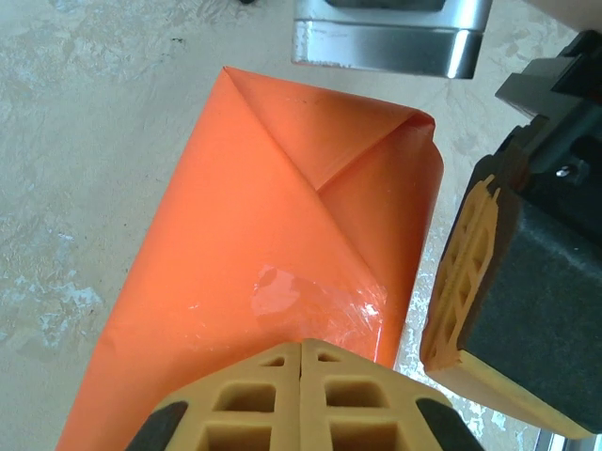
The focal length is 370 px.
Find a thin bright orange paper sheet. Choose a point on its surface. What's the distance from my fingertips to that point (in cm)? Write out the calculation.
Where the fingertips would meet: pixel (300, 356), depth: about 9.4 cm
Thin bright orange paper sheet: pixel (287, 232), depth: about 10.2 cm
Forward = object depth - fingertip depth = 10.2 - 9.4 = 0.8 cm
Right of the fingertips: about -0.4 cm
Down from the fingertips: about -3.2 cm
Distance = sqrt(forward^2 + right^2 + down^2) = sqrt(0.8^2 + (-0.4)^2 + (-3.2)^2) = 3.3 cm
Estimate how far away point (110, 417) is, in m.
0.09
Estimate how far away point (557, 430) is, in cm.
8.5
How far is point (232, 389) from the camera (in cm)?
7.1
